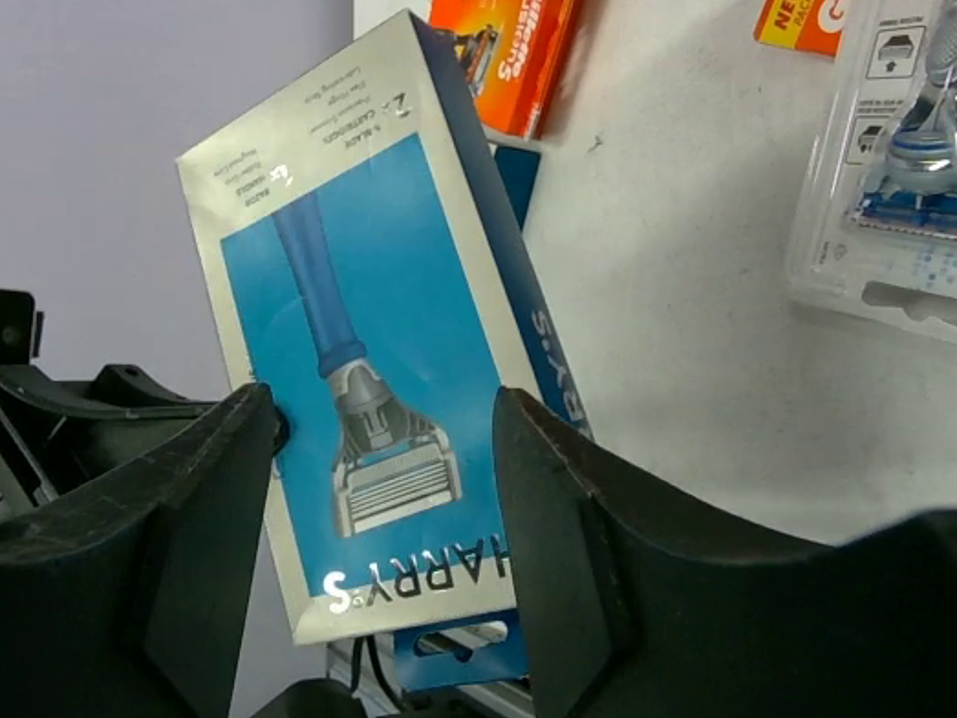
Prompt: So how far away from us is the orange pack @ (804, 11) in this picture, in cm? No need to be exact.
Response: about 27 centimetres

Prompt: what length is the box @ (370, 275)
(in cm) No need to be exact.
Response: about 19 centimetres

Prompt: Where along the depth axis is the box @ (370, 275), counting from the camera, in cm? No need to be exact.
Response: about 24 centimetres

